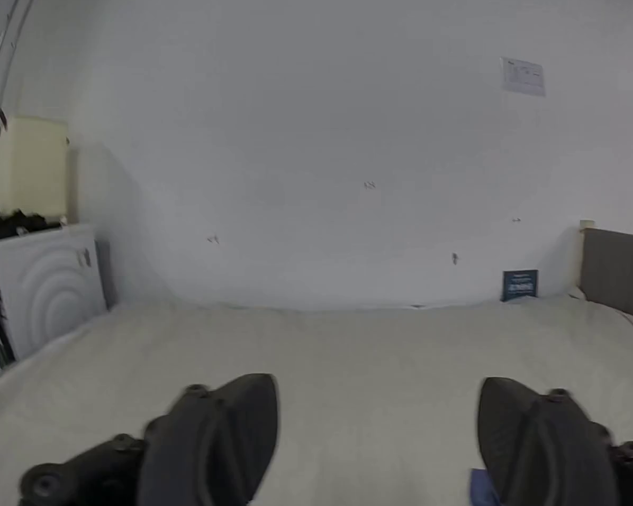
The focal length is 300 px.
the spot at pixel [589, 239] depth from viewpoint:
86.2 centimeters.
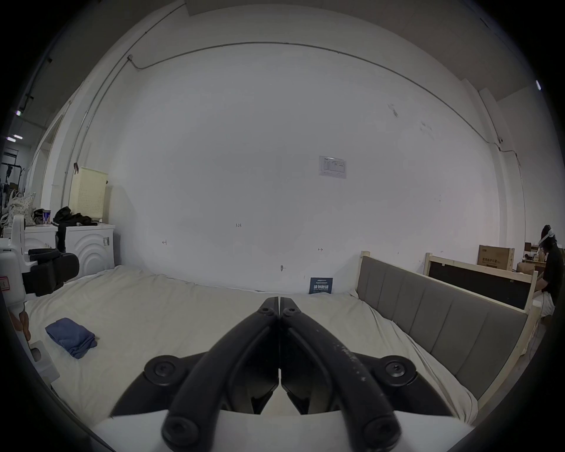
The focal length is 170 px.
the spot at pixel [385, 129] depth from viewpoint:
121.4 centimeters.
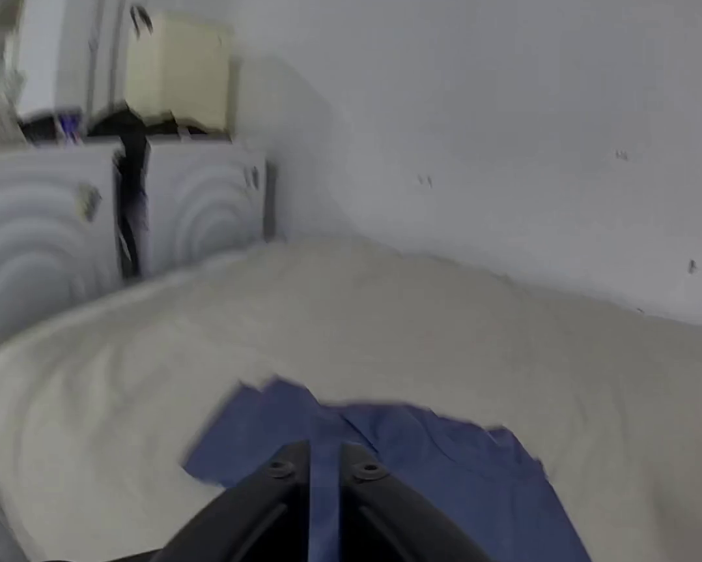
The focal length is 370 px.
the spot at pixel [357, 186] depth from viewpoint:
135.6 centimeters.
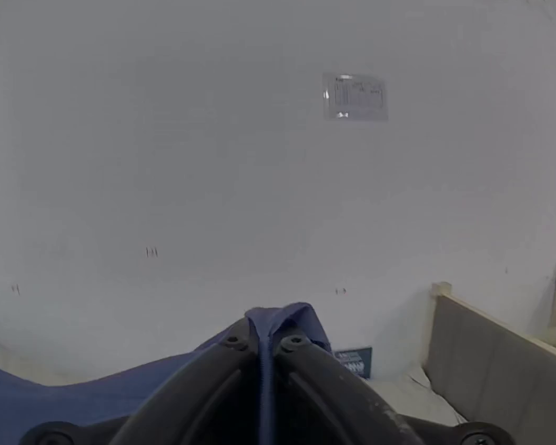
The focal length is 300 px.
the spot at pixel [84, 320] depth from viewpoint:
89.9 centimeters.
